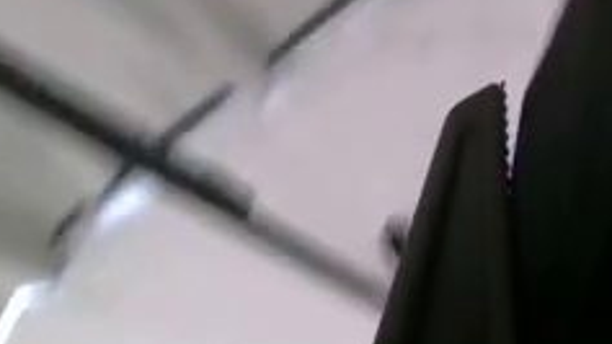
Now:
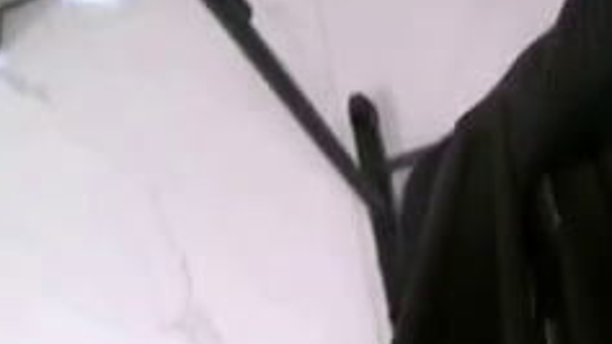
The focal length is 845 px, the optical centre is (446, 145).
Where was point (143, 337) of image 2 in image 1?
out of view
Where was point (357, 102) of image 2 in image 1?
[387, 229]
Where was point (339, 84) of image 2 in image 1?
[365, 224]
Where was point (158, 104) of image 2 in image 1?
[208, 283]
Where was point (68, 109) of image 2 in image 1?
[129, 310]
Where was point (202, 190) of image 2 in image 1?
out of view
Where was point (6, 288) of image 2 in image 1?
out of view
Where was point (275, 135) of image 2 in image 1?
[319, 284]
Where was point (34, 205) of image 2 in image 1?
out of view
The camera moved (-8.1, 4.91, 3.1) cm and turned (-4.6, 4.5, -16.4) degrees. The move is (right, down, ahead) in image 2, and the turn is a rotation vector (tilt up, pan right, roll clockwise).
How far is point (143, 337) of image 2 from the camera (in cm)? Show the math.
Same point in image 1: out of view, so can't triangulate
Depth: about 117.5 cm
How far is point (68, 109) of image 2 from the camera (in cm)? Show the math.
Same point in image 1: (129, 310)
Lens distortion: small
Corrected for the turn = (129, 310) rotated by (4.6, -4.5, 16.4) degrees = (29, 138)
Disparity in x = 29 - 68 = -39 px
Pixels from centre = 29 - 446 = -417 px
Depth = (focal length * move right - pixels from centre * move ahead) / disparity = (845 * (-8.1) - (-417) * 3.1) / (-39) = (-6844.5 - (-1292.7)) / (-39) = -5551.8 / (-39) = 142.4 cm
